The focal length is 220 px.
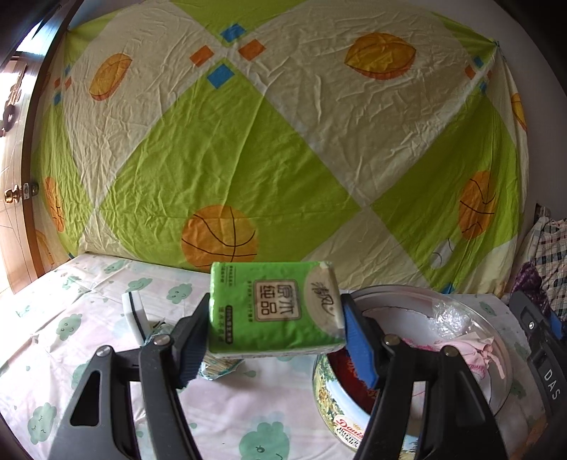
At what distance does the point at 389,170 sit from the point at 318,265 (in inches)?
11.34

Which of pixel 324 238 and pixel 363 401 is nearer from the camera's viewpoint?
pixel 363 401

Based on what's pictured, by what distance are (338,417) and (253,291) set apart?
5.79 inches

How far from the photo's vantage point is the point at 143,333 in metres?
0.220

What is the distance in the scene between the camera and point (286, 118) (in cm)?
29.5

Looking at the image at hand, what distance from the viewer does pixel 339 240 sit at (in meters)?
0.378

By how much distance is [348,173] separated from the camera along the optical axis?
12.65 inches

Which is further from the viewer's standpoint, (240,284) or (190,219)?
(190,219)

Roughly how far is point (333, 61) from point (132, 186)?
43.0 cm

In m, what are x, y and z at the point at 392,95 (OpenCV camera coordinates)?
(0.194, -0.247, 0.265)

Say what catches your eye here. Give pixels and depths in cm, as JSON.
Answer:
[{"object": "tissue pack", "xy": [273, 308], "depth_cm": 9.9}]

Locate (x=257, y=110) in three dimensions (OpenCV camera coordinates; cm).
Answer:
(-3.1, -20.5, 29.2)

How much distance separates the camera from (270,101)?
0.940 ft

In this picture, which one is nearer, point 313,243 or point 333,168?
point 333,168

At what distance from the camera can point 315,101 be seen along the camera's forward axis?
282mm

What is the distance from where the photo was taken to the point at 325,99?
28.0 cm

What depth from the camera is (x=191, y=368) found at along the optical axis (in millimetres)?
72

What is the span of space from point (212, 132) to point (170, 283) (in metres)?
0.288
